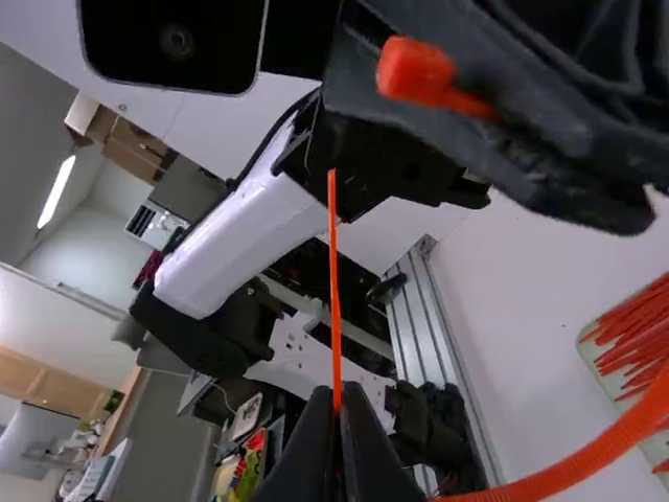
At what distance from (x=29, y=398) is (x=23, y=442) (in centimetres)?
55.0

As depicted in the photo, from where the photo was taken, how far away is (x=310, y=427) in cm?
7.1

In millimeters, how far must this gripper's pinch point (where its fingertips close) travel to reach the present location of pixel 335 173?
70

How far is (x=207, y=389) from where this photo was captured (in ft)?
6.337

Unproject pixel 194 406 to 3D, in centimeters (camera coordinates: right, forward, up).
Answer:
(-68.2, 197.3, -72.7)

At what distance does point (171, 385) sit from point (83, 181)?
3336mm

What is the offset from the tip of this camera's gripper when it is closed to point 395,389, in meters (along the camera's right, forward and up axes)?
(0.072, 0.404, -0.128)

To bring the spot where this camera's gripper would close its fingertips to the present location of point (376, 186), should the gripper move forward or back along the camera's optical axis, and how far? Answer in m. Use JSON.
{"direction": "forward", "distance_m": 0.038}

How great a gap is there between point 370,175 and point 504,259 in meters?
0.674

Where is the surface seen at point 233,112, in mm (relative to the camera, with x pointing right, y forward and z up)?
(-192, 768, 269)

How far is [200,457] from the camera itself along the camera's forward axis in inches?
97.78

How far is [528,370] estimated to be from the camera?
0.584 metres

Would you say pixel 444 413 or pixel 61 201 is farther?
pixel 61 201

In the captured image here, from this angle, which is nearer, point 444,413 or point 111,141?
point 444,413

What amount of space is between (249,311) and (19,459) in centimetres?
331.1

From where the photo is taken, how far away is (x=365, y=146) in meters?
0.121

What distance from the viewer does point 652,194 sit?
0.563 metres

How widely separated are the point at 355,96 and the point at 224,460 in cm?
190.5

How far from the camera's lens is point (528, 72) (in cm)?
5.0

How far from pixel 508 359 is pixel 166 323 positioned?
1.643ft

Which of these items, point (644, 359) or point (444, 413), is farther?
point (444, 413)

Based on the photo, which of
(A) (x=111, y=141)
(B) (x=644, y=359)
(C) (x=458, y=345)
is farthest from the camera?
(A) (x=111, y=141)

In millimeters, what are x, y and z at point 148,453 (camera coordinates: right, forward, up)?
(-1093, 2376, -1155)

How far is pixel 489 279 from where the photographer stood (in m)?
0.741

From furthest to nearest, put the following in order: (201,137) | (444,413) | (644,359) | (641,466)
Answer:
(201,137) → (444,413) → (644,359) → (641,466)

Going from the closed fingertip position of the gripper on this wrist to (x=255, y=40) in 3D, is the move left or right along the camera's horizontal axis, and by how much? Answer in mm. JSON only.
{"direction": "left", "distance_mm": 22}

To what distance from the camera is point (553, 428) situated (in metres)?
0.514
